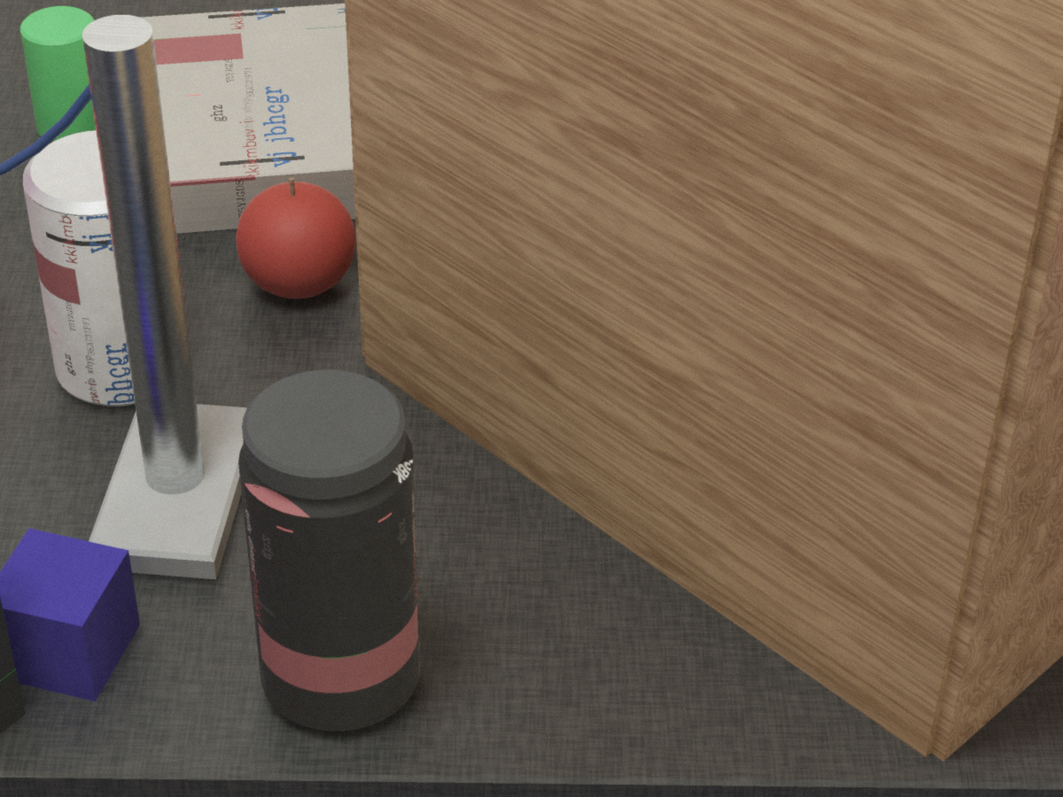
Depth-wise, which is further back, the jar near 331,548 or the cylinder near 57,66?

The cylinder.

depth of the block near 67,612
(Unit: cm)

~88.3 centimeters.

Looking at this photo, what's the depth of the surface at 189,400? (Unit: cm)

~95.4 centimeters.

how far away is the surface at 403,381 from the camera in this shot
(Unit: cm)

~105.7 centimeters.

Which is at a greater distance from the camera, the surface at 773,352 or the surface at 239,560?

The surface at 239,560.

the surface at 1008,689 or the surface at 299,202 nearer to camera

The surface at 1008,689.

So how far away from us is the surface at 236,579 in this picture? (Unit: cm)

~96.2 centimeters.

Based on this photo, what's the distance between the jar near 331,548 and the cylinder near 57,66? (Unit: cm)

~47.4 centimeters.

